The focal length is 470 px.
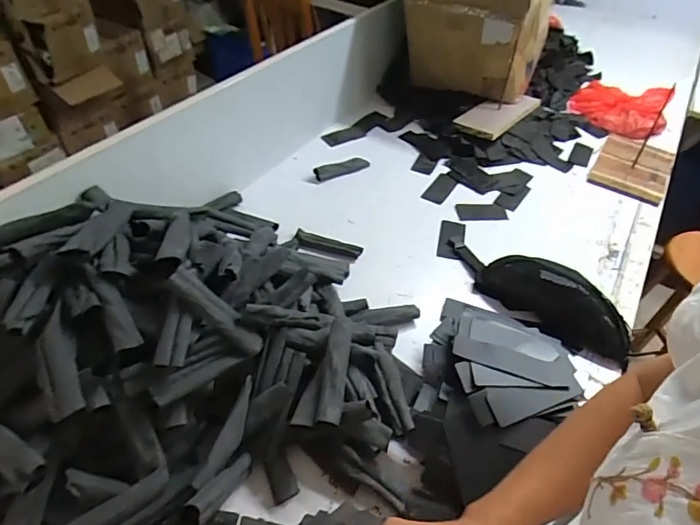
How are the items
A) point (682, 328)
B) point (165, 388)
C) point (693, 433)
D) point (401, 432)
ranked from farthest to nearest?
point (401, 432), point (165, 388), point (682, 328), point (693, 433)

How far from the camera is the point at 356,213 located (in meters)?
1.114

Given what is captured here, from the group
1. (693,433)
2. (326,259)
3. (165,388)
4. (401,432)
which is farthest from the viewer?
(326,259)

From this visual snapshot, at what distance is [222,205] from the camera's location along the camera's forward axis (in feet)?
3.426

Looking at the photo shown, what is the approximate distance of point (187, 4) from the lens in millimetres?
2360

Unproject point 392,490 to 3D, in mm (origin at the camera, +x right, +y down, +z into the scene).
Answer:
(60, 315, 642)

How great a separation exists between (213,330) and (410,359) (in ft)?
1.108

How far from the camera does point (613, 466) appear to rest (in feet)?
0.881

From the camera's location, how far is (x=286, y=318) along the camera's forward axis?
0.683 meters

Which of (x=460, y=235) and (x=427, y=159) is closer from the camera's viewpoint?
(x=460, y=235)

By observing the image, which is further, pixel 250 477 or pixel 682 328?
pixel 250 477

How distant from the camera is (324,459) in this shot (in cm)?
66.6

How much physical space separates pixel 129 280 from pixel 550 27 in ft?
5.222

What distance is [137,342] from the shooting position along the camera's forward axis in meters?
0.593

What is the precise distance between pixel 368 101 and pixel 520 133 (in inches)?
19.30

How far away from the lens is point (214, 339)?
0.632 meters

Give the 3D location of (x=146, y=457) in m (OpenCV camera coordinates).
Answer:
(-0.261, 0.251, 0.620)

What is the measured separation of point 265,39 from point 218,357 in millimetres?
1857

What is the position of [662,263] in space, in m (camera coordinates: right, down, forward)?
(0.938, 0.003, 1.336)

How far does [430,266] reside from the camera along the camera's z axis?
976 millimetres

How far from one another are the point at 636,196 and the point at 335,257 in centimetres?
81.8

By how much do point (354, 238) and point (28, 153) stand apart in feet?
5.386
